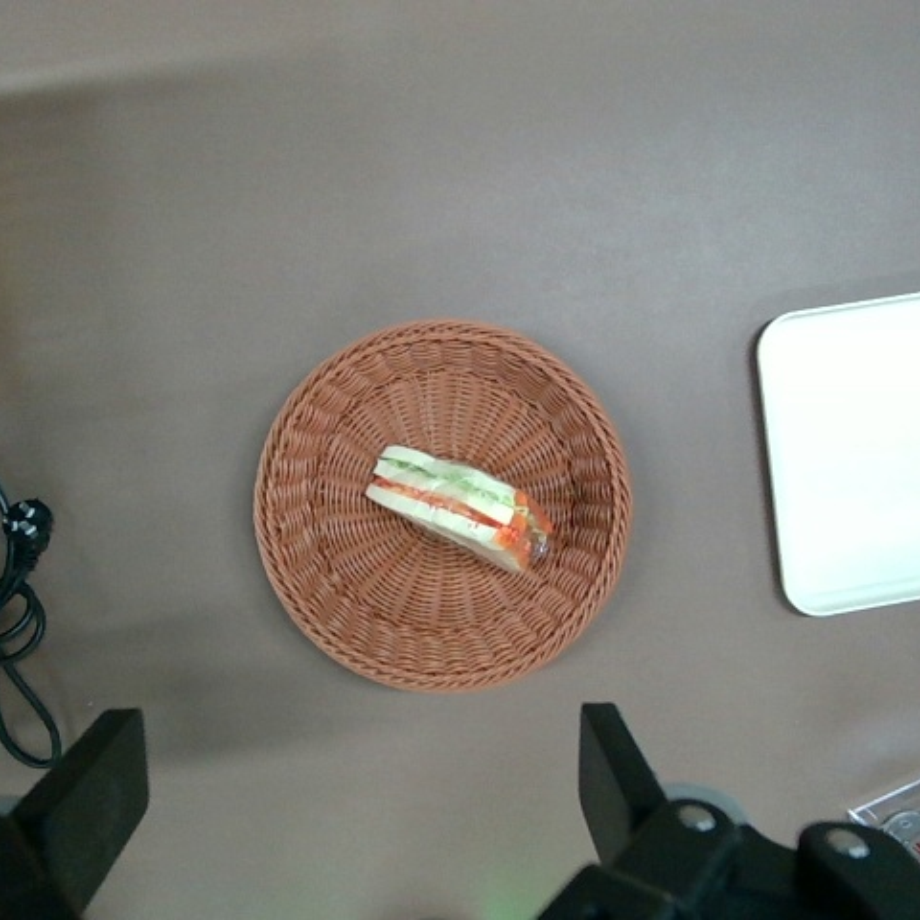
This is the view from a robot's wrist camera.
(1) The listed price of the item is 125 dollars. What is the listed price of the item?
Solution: The listed price is 125 dollars.
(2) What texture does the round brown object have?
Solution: A woven, wicker-like texture
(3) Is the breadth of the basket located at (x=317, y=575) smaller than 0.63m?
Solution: Yep.
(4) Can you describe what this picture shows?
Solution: A wrapped sandwich lies in a round brown woven basket on a grey surface, with a white tray to the right, a black cable to the left and black gripper jaws at the bottom.
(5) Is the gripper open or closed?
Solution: The gripper is open, with its two jaws spread well apart.
